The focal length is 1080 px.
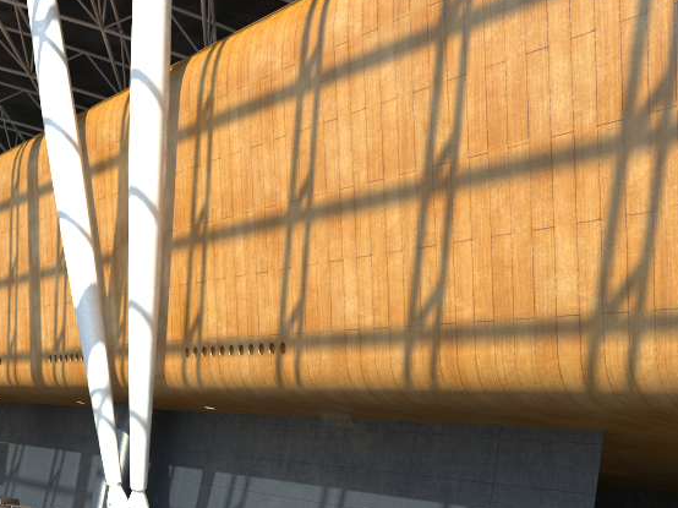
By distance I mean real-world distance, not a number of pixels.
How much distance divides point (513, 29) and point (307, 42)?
11.9ft

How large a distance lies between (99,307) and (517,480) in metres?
8.62

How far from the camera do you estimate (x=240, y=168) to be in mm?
15268

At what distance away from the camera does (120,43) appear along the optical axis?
140 ft

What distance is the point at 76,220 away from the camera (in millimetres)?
18719

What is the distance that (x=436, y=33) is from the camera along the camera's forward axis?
1200 centimetres

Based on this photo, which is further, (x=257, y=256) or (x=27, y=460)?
(x=27, y=460)

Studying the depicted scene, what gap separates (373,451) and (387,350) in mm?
3181

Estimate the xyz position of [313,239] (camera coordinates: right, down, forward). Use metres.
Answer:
(-0.32, -0.18, 13.80)

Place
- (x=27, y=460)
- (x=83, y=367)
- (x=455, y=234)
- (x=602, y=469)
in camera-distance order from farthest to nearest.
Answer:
(x=27, y=460) → (x=83, y=367) → (x=602, y=469) → (x=455, y=234)

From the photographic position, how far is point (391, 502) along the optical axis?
14635mm

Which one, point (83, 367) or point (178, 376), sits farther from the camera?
point (83, 367)

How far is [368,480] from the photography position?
15147 millimetres

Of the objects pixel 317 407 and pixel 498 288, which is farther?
pixel 317 407

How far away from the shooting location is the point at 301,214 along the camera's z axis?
1403 centimetres

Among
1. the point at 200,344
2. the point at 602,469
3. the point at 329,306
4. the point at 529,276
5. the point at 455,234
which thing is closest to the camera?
the point at 529,276

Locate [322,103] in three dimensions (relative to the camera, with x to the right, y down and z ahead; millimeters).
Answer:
(-209, -1838, 13696)

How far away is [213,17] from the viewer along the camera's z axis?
38.2 meters

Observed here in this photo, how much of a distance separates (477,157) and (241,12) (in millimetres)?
28548

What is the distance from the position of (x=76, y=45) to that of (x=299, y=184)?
104 feet

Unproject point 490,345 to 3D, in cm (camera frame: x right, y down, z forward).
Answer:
(156, 95, 1118)

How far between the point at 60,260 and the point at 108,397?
3.67 meters

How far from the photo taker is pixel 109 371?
60.2 feet
